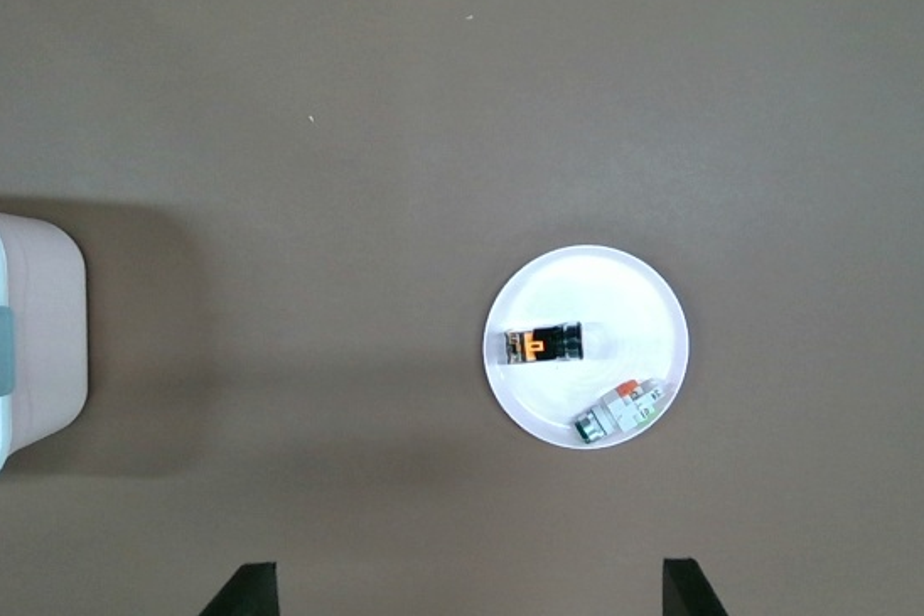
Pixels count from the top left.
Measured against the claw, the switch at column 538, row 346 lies right.
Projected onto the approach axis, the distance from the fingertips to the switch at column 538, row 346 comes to 0.404 meters.
